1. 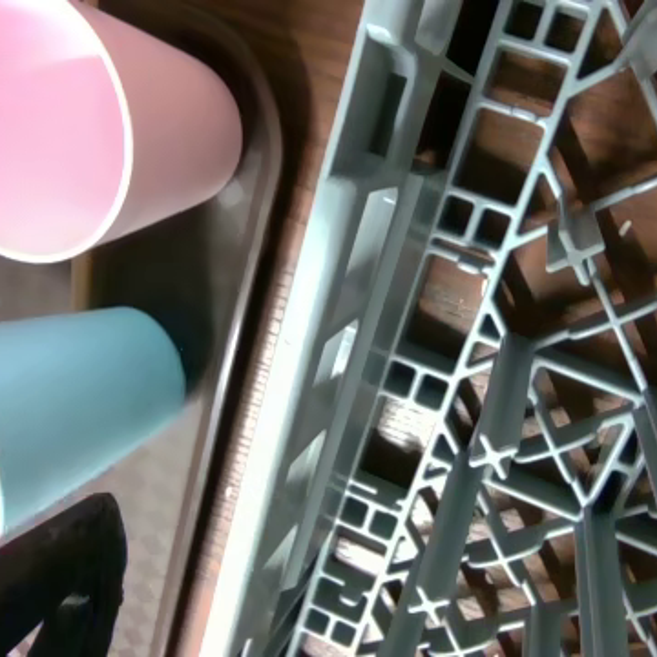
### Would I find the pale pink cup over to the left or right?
Left

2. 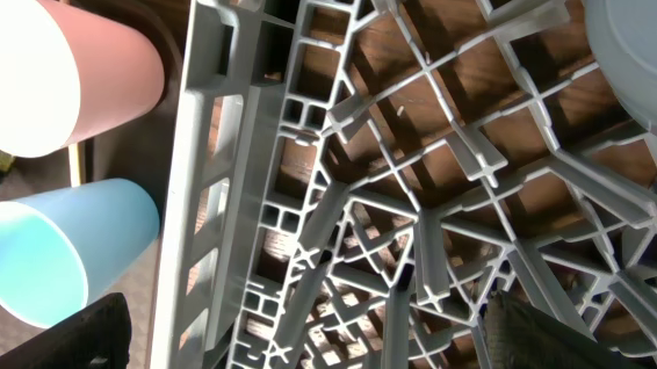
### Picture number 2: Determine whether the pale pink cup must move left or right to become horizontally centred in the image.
Right

